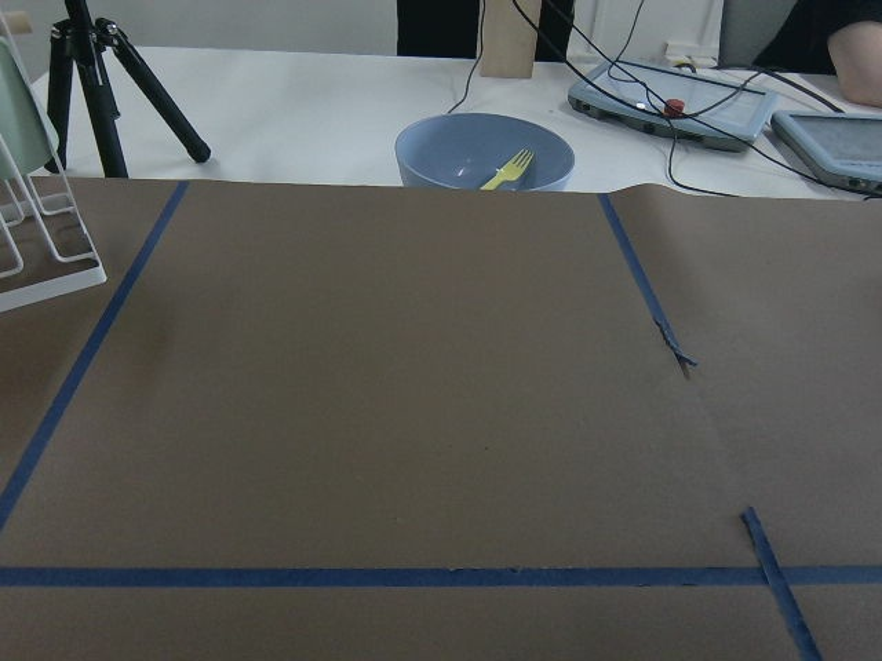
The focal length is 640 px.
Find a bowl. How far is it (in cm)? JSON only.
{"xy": [445, 150], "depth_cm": 75.5}
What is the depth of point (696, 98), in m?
1.02
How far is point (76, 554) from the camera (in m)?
0.32
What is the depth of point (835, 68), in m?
1.16
